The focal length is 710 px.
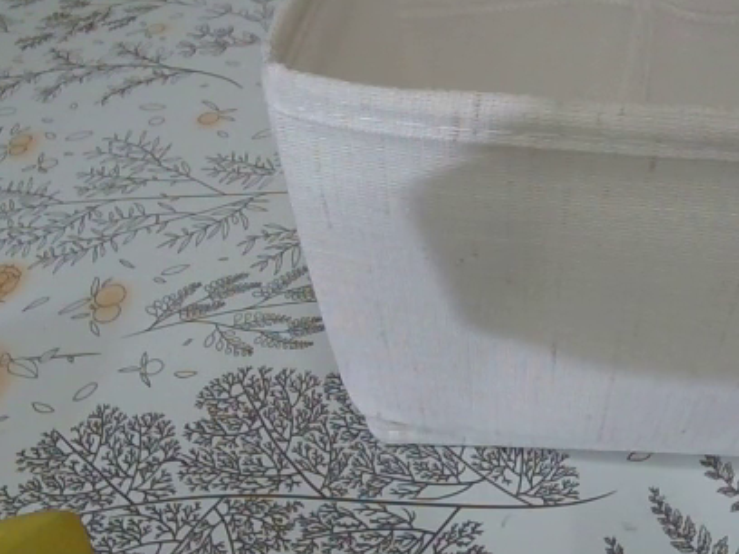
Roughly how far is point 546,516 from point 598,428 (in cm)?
2.7

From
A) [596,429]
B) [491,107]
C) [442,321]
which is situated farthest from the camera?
[596,429]

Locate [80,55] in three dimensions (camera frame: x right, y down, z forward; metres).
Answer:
(-0.138, -0.107, 0.350)

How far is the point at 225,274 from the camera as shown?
242mm

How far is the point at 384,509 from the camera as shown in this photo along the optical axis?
18.0cm

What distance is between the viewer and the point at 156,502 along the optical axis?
190 mm

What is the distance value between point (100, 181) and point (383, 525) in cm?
18.1

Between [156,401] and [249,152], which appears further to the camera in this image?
[249,152]

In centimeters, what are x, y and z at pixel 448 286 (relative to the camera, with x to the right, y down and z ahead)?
(1.6, 0.2, 13.9)

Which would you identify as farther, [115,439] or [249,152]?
[249,152]

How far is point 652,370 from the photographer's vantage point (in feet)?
0.479

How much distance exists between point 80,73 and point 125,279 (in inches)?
5.70

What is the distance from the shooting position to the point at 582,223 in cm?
11.9

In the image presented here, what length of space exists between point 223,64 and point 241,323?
0.516 feet

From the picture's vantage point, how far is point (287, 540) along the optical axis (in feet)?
0.585

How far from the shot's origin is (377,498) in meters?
0.182

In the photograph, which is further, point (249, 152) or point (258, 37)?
point (258, 37)

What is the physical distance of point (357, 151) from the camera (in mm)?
119

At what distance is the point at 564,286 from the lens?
13.2 centimetres

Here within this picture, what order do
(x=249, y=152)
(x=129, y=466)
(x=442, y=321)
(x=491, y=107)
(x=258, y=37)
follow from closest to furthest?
1. (x=491, y=107)
2. (x=442, y=321)
3. (x=129, y=466)
4. (x=249, y=152)
5. (x=258, y=37)

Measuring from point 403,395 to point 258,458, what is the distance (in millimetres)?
48

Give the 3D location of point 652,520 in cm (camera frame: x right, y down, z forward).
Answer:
(7.0, 6.0, 16.9)
